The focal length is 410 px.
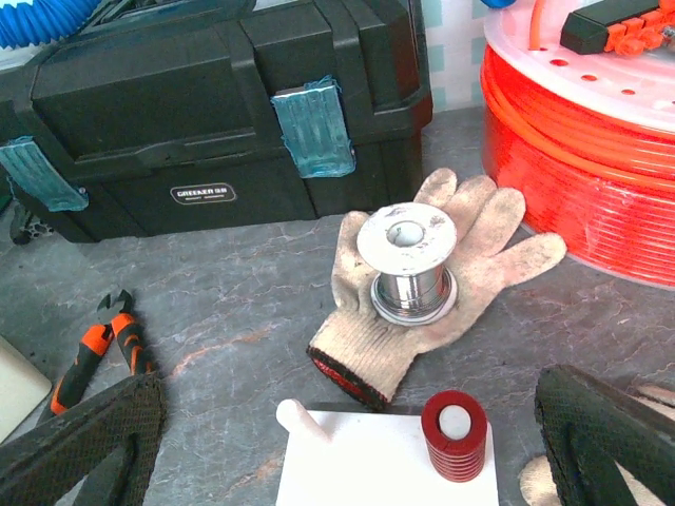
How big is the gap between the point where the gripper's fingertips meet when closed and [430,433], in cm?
11.5

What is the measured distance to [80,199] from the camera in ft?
1.211

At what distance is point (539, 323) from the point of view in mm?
276

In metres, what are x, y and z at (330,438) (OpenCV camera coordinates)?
(-0.002, 0.111, 0.243)

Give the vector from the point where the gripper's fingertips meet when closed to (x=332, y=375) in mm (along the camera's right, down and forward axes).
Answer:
(-2, 52, 183)

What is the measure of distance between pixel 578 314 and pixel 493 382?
76mm

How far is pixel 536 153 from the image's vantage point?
0.273 metres

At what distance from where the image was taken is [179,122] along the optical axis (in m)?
0.305

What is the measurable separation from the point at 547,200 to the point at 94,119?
341 mm

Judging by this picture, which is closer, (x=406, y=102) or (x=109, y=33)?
(x=406, y=102)

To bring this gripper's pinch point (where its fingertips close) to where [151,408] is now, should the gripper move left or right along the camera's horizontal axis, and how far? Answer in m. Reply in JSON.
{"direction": "left", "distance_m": 0.042}

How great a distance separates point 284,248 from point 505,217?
19.0 centimetres

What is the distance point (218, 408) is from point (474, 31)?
0.439m

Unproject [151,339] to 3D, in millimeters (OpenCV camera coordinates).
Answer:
(-155, 75, 345)

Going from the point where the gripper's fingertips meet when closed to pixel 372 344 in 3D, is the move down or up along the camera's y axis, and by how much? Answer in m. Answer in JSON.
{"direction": "down", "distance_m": 0.030}

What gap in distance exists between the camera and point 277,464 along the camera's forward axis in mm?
258

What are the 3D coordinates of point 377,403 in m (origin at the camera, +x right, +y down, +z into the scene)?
(0.027, 0.096, 0.258)

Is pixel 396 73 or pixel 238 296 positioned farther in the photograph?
pixel 238 296

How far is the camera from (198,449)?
0.275 metres

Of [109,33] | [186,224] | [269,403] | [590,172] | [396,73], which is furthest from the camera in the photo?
[186,224]

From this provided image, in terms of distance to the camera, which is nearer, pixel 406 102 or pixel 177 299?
pixel 406 102

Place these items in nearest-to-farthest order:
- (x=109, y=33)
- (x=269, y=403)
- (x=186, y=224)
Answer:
(x=269, y=403)
(x=109, y=33)
(x=186, y=224)

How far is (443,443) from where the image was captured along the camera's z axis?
0.184 m

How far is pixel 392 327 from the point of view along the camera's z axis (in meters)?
0.287

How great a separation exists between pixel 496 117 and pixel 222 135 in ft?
0.677

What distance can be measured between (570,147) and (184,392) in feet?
1.023

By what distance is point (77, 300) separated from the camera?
0.398 metres
